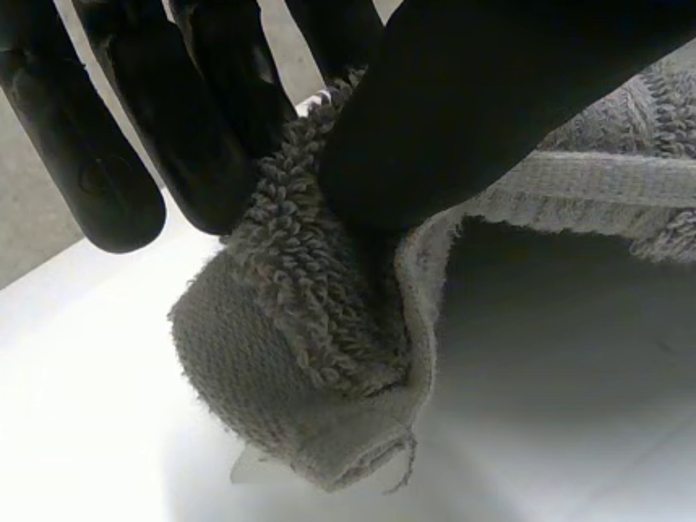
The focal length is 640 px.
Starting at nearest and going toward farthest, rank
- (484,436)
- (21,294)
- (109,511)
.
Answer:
1. (484,436)
2. (109,511)
3. (21,294)

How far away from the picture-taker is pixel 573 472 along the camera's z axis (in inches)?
6.87

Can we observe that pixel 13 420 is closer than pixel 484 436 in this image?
No

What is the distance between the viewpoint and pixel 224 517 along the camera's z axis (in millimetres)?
217

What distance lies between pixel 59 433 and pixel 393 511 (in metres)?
0.202

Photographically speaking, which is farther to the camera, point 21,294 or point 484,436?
point 21,294

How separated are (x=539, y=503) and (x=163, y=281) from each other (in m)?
0.303

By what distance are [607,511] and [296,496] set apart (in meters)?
0.094

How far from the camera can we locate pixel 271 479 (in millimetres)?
221

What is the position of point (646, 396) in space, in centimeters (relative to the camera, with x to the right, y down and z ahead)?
(8.2, 3.7, 18.4)

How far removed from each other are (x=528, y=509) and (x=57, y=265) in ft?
1.659

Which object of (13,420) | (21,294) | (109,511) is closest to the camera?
(109,511)

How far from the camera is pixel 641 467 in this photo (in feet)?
0.551

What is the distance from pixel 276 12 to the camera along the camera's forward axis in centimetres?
62.2

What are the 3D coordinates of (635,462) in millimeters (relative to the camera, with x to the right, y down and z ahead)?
(73, 51, 170)

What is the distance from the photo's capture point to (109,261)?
50.1 cm

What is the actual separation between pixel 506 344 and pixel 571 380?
29mm

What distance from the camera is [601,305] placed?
0.719ft

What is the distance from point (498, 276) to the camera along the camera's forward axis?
25.5 cm

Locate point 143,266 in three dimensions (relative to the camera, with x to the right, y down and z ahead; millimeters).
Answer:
(-149, 4, 454)

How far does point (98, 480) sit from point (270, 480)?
9.2 cm

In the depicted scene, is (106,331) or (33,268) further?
(33,268)

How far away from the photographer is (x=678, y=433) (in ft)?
0.562
